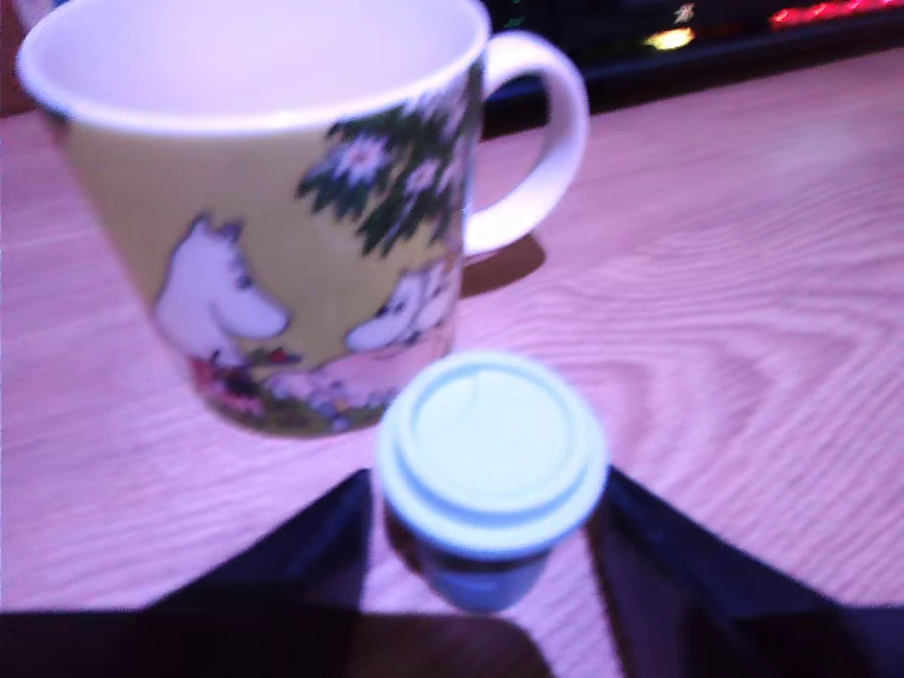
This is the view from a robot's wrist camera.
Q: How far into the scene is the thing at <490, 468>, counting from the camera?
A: Roughly 9.6 centimeters
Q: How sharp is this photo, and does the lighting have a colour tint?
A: The photo is blurry, with a pinkish-purple tint.
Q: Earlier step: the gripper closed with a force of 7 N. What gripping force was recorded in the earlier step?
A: 7 N
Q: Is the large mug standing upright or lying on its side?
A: Standing upright
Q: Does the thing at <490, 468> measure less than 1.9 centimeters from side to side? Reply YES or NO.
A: NO
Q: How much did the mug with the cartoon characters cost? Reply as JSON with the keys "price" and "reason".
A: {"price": null, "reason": "The photo doesn't show what the mug cost, so I can't tell."}
